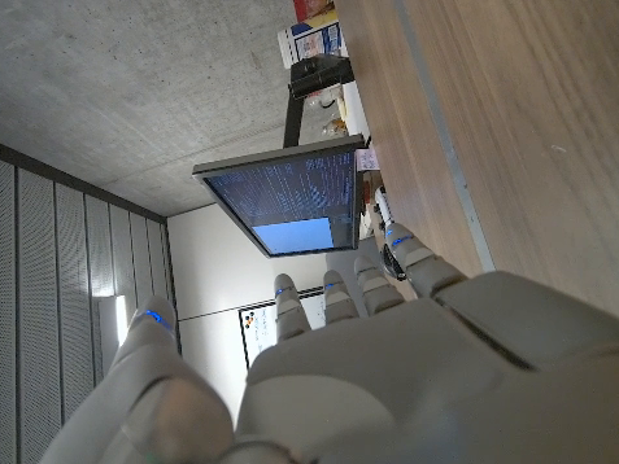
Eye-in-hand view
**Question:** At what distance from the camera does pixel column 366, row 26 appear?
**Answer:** The depth is 17.2 inches.

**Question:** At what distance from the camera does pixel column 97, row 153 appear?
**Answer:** The depth is 58.0 inches.

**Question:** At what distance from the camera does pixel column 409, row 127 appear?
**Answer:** The depth is 14.0 inches.

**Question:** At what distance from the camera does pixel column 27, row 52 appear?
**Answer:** The depth is 35.9 inches.

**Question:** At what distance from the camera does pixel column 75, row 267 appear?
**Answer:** The depth is 58.0 inches.

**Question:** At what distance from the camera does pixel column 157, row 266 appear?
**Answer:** The depth is 86.7 inches.

